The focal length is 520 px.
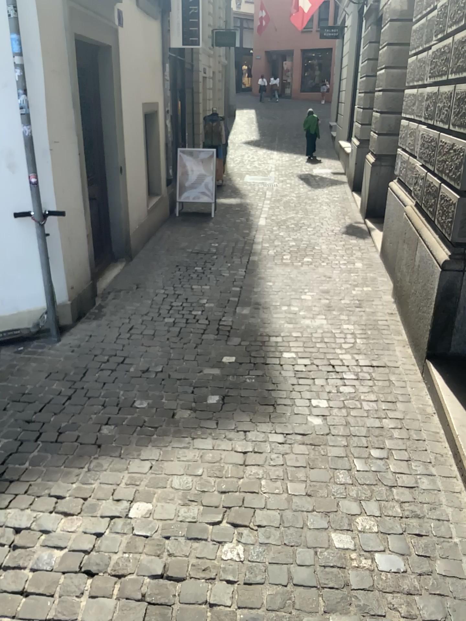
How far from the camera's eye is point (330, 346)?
3.99 metres

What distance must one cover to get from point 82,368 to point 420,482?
223 cm

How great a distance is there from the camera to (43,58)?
3498 millimetres

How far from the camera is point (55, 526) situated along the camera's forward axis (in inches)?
83.3

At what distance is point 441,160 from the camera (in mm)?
3734

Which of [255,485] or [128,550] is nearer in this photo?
[128,550]

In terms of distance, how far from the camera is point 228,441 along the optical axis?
109 inches

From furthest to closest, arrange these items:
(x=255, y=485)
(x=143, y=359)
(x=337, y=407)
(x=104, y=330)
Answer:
1. (x=104, y=330)
2. (x=143, y=359)
3. (x=337, y=407)
4. (x=255, y=485)

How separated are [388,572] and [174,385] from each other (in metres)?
1.78

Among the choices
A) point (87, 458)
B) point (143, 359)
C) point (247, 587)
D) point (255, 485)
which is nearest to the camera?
point (247, 587)

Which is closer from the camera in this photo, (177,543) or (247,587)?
(247,587)

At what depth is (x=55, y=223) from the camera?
3.80 meters

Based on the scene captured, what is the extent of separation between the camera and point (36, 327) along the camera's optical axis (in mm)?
3967

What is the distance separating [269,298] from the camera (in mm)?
4988

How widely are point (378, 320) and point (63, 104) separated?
308cm

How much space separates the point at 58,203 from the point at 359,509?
9.51ft

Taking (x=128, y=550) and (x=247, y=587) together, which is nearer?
(x=247, y=587)

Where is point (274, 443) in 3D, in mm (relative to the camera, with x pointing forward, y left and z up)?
(2742, -223, -740)

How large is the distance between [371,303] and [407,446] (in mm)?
2375

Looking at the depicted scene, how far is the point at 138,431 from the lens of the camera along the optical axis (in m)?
2.83

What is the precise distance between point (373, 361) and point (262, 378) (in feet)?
2.87

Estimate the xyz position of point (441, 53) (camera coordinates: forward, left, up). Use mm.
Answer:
(3725, -1502, 1794)

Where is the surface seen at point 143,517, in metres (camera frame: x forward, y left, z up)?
(2.19, 0.37, -0.90)
